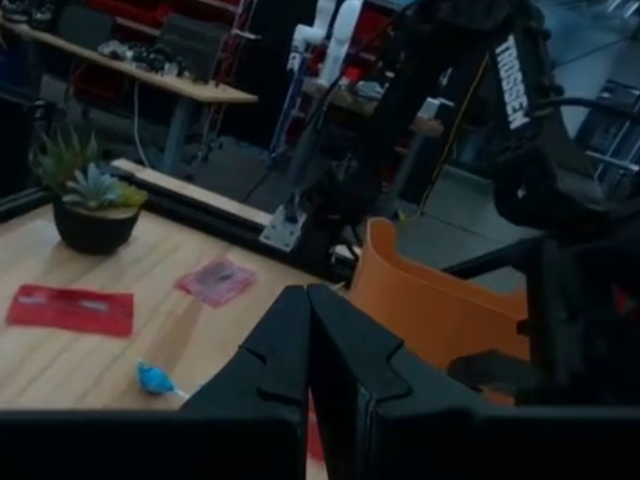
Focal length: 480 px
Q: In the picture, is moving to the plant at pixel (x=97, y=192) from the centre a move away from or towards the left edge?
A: Towards
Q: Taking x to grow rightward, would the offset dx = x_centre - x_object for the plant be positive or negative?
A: Positive
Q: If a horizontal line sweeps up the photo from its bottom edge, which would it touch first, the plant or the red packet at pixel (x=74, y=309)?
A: The red packet
